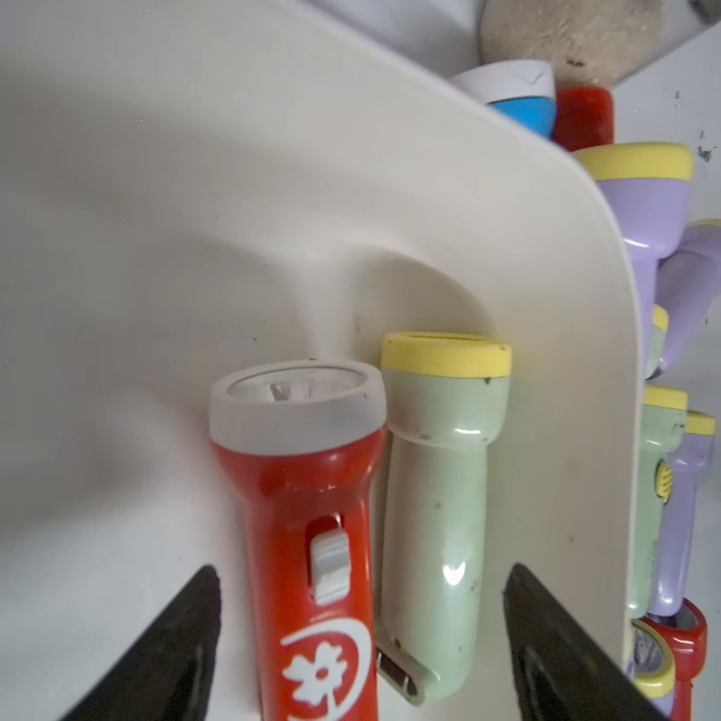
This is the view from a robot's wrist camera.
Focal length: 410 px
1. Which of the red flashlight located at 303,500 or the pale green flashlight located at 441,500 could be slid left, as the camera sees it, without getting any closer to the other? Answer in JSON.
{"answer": "the red flashlight"}
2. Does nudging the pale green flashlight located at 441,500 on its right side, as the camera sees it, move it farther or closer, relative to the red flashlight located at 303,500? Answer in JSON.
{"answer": "closer"}
